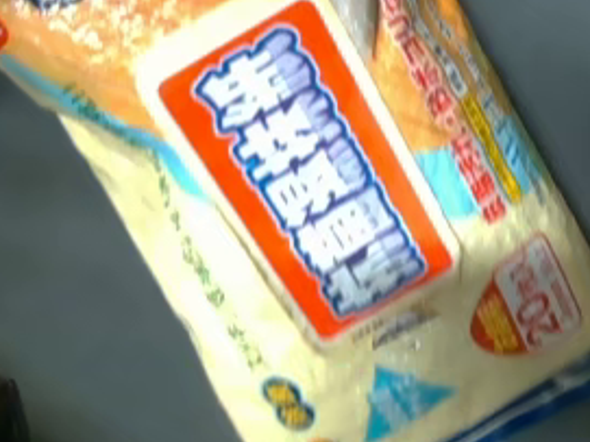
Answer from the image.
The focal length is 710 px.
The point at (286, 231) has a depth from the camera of 187 millimetres.
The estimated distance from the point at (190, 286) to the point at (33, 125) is 66 millimetres.
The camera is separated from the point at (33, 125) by 212 millimetres.
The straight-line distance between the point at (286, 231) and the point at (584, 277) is 95 millimetres.
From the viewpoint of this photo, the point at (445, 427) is 222 millimetres away.
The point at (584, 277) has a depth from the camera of 211 millimetres.
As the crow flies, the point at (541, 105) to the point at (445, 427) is 105 millimetres.
